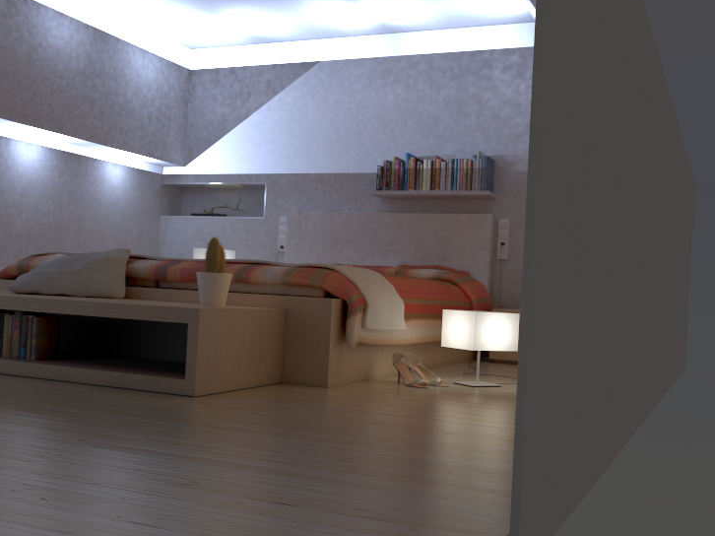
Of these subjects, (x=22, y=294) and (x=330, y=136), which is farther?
(x=330, y=136)

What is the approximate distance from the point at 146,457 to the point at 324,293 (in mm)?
1811

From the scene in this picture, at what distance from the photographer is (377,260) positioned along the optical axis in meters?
6.59

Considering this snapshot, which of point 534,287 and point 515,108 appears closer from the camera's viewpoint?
point 534,287

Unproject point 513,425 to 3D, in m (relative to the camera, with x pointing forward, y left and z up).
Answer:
(2.75, -0.49, -0.49)

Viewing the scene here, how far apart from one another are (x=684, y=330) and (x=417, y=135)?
2.39 metres

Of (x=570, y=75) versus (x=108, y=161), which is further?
(x=108, y=161)

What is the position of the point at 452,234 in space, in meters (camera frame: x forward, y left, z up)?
(6.37, -0.69, 0.24)

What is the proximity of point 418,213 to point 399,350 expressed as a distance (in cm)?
238

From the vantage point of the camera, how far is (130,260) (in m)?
4.12

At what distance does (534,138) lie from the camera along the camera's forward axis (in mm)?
1245

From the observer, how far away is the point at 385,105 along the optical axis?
6.73 m

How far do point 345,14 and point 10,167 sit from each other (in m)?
2.59

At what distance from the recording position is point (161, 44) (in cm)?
705

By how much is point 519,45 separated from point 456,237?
145 centimetres

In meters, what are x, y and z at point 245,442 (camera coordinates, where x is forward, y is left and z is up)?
(2.18, 0.28, -0.44)

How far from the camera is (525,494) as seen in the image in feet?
4.12

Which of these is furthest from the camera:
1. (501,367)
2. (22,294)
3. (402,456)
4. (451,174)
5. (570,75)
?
(451,174)

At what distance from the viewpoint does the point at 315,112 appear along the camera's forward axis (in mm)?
6961

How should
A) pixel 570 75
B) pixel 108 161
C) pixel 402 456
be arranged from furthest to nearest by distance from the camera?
pixel 108 161 > pixel 402 456 > pixel 570 75

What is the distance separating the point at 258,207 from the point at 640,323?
5.06 metres

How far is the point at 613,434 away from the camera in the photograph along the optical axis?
2.22 m

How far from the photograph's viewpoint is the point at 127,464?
1.85 metres
